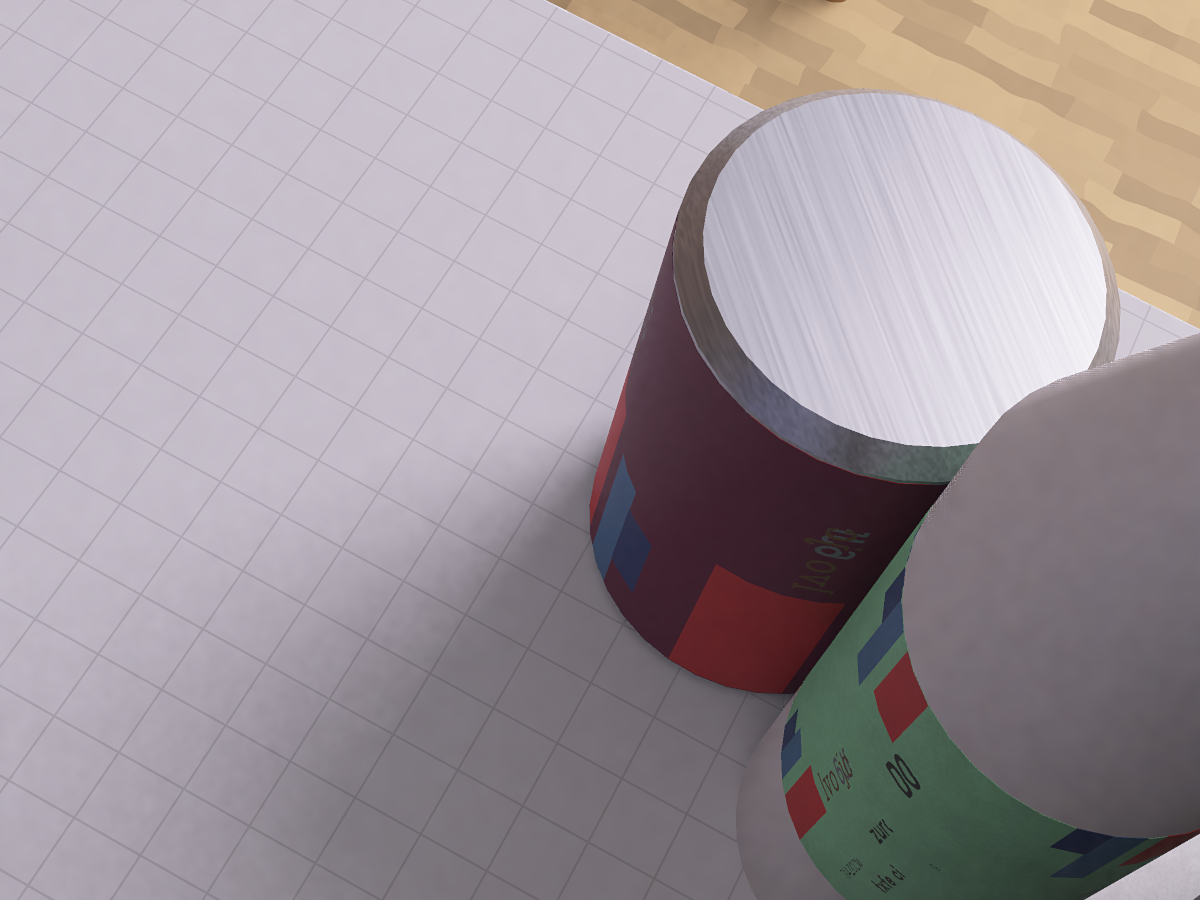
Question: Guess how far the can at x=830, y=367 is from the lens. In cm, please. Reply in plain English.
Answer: 27.3cm.

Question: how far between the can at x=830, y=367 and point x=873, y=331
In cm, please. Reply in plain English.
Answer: Best guess: 1.0cm.

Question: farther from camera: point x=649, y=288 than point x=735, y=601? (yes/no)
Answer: yes

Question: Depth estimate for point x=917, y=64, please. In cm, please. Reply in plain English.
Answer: 125.1cm.

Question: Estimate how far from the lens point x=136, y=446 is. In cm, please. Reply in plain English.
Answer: I'd estimate 37.1cm.

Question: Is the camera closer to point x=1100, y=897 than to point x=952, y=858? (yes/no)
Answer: no

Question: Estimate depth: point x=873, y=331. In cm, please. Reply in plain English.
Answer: 27.7cm, roughly.

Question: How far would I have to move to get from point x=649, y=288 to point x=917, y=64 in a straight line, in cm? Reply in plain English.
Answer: I'd say 90.3cm.

